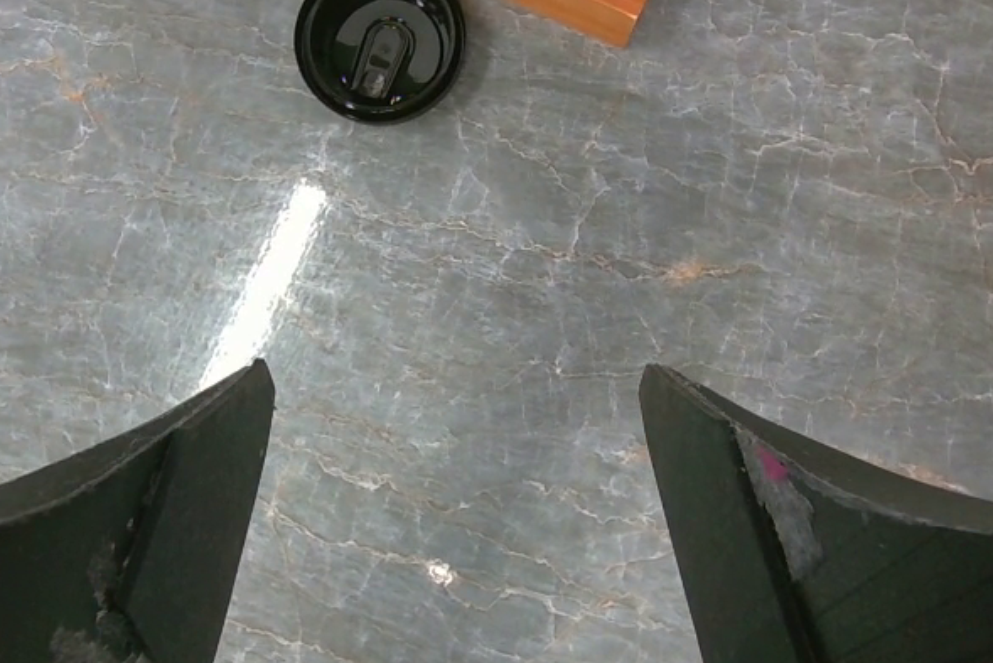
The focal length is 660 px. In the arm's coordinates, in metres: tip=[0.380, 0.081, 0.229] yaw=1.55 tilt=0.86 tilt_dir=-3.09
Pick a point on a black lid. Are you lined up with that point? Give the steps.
Black lid: pixel (378, 29)
Going straight down, the gripper lands at: (494, 326)
Gap right in the picture ≈ -0.061 m
Gap up in the picture ≈ 0.162 m
Picture right, in the arm's axes = (cos(yaw), sin(yaw)) = (cos(1.55), sin(1.55)) = (0.021, 1.000)
Picture up, in the arm's axes = (-sin(yaw), cos(yaw)) = (-1.000, 0.021)
Move = gap right · picture right + gap up · picture up = -0.061 · (0.021, 1.000) + 0.162 · (-1.000, 0.021) = (-0.163, -0.058) m
Goal = tip + move = (0.380, 0.081) + (-0.163, -0.058) = (0.217, 0.023) m
Length of the move = √((-0.163)² + (-0.058)²) = 0.173 m
Lined up (within 0.02 m)? 0.173 ≥ 0.02, so no
